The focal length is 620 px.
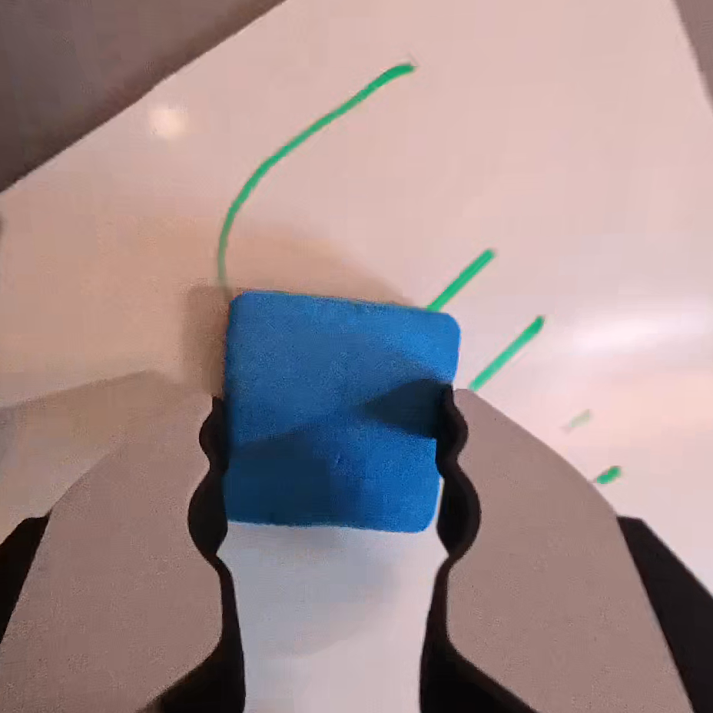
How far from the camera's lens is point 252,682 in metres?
0.158

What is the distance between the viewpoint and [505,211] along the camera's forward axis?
0.155m

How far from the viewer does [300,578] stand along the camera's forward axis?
0.157 metres

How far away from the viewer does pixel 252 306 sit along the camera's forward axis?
0.129 meters

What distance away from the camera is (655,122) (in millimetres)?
158

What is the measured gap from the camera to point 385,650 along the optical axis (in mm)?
162

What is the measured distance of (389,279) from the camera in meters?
0.153
